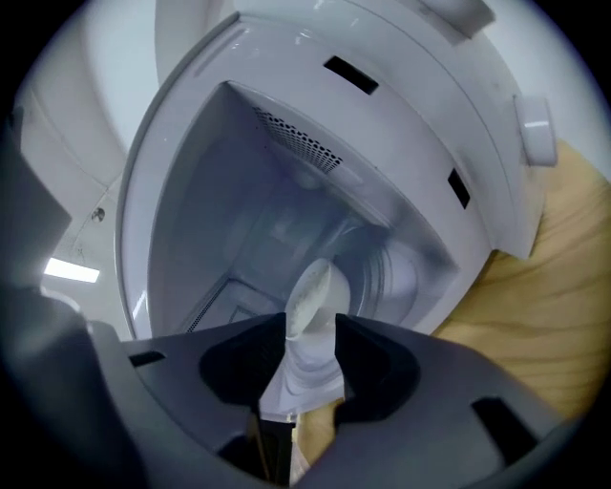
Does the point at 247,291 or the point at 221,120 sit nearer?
the point at 221,120

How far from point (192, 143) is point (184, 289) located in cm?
20.0

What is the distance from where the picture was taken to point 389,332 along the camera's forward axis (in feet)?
0.21

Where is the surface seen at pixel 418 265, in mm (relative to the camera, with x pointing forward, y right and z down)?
(113, 102, 19)

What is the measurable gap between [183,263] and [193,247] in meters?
0.02

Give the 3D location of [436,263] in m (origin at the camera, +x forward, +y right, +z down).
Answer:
(0.096, 0.106, 0.016)

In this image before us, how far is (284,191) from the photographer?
30.0 centimetres

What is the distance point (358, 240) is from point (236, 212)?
0.21 meters

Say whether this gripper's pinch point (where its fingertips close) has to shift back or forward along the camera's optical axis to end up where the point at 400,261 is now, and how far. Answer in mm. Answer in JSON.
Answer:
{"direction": "forward", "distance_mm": 29}

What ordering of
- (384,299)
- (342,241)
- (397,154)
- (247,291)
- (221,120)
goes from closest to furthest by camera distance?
(397,154), (221,120), (384,299), (342,241), (247,291)

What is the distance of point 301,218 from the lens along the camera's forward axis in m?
0.33

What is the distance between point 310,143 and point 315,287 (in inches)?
5.34

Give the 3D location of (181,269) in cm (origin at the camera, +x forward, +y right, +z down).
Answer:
(14.8, -16.0, 3.3)

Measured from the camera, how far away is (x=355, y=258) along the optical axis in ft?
0.69

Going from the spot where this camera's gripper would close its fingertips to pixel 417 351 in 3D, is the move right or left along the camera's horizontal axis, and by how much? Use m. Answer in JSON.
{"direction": "right", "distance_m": 0.053}

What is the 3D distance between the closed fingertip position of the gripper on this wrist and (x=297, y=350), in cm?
16.4

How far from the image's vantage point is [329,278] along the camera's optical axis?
14.1cm

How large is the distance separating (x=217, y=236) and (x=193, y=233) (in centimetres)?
6.5

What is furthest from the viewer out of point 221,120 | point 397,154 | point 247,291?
point 247,291

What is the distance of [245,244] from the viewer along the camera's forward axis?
322 millimetres

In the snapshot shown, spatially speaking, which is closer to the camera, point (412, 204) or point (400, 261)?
point (412, 204)

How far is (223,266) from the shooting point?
0.968ft

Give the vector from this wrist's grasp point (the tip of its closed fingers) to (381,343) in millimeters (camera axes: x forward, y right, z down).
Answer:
(-51, 41, -7)

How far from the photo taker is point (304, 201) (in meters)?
0.31

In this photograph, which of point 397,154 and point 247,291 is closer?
point 397,154

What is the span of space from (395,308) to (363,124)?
0.463 feet

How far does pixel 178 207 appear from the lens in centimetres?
9.9
